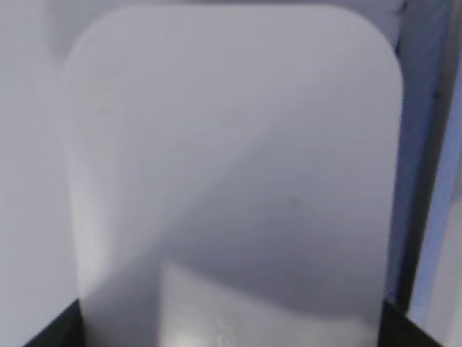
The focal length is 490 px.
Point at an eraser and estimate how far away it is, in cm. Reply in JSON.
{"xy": [230, 201], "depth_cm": 9.7}
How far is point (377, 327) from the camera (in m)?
0.10
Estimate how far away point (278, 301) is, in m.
0.10
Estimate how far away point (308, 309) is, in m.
0.10
